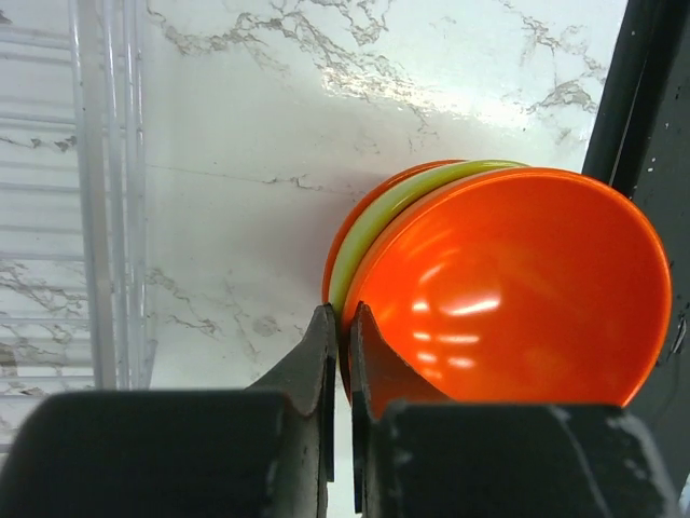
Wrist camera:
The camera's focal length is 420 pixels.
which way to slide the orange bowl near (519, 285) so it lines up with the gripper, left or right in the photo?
left
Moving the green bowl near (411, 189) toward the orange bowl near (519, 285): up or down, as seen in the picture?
down
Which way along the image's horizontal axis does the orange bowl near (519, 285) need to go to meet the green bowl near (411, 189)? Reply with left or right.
left
